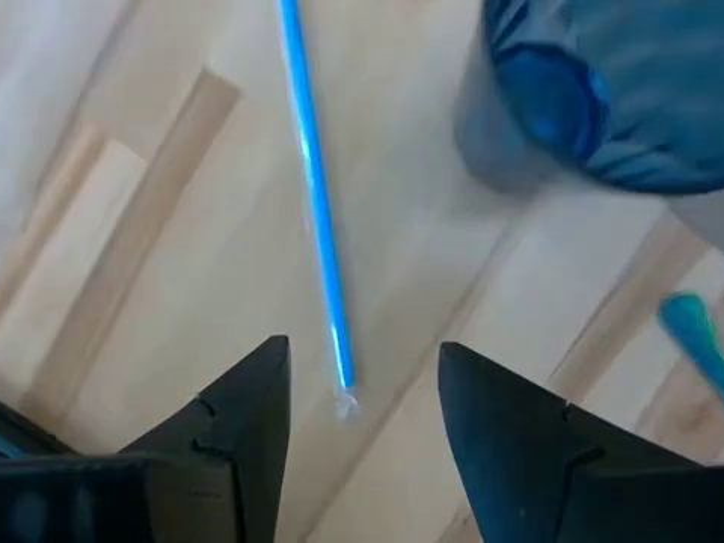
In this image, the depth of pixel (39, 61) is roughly 0.231 m.
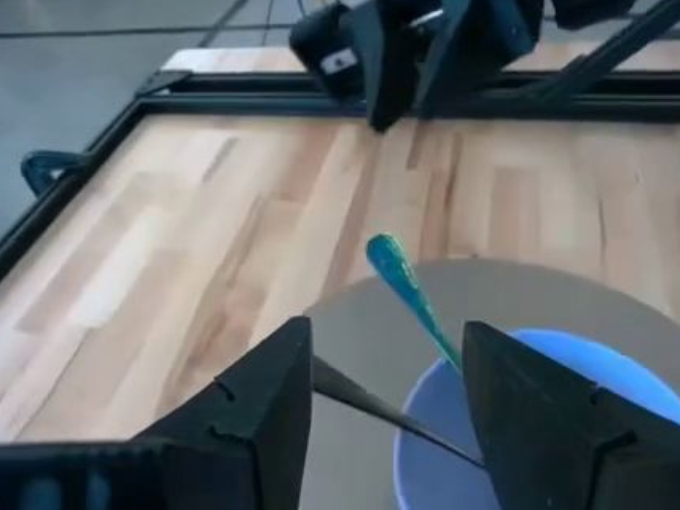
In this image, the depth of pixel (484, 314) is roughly 0.392 m.
